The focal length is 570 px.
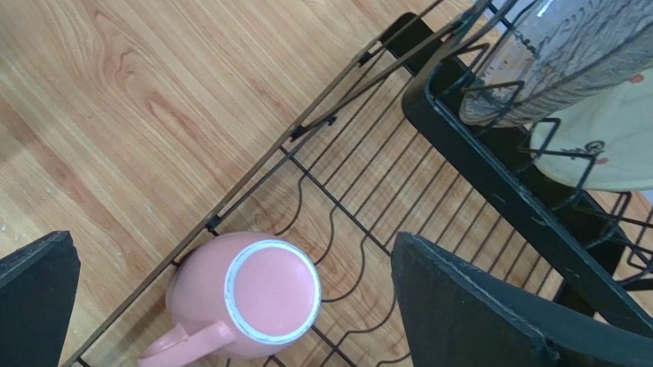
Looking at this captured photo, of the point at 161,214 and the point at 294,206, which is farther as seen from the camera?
the point at 294,206

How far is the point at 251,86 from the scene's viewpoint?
48.6cm

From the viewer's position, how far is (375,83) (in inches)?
21.30

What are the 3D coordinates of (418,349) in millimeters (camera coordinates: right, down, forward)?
(20, 37, 134)

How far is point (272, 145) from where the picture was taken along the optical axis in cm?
48.2

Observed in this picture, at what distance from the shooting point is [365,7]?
0.56 m

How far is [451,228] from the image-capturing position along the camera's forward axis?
1.771ft

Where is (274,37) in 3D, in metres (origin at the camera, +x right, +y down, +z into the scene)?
(-0.048, -0.130, 0.508)

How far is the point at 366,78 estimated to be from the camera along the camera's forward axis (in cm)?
53.9

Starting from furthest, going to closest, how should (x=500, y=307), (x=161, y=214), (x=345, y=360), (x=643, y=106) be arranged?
1. (x=345, y=360)
2. (x=161, y=214)
3. (x=643, y=106)
4. (x=500, y=307)

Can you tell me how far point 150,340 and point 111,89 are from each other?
0.20m

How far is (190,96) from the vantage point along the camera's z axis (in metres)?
0.46

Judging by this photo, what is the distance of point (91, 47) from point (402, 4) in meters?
0.31

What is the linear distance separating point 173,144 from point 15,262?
1.123 feet

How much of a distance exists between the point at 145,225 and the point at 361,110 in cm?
22.2

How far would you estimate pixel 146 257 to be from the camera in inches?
16.23

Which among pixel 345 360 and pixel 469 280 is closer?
pixel 469 280

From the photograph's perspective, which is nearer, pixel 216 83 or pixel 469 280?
pixel 469 280

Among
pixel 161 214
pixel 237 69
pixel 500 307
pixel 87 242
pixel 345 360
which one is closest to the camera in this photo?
pixel 500 307

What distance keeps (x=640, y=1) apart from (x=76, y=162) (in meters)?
0.35

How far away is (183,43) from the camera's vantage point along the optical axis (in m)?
0.47

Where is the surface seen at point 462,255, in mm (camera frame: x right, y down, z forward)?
(119, 64, 538)

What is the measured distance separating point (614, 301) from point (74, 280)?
222 mm
